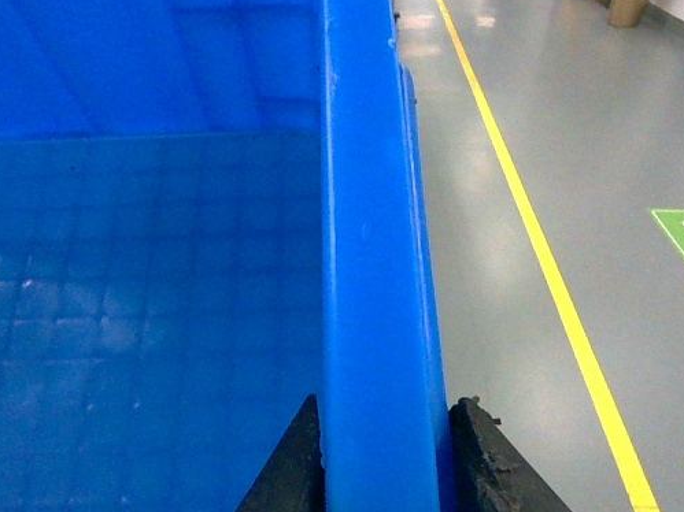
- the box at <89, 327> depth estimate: 25.2 cm.
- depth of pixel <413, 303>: 8.4 cm.
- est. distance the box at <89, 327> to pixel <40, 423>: 4.6 cm.
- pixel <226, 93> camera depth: 27.0 cm.
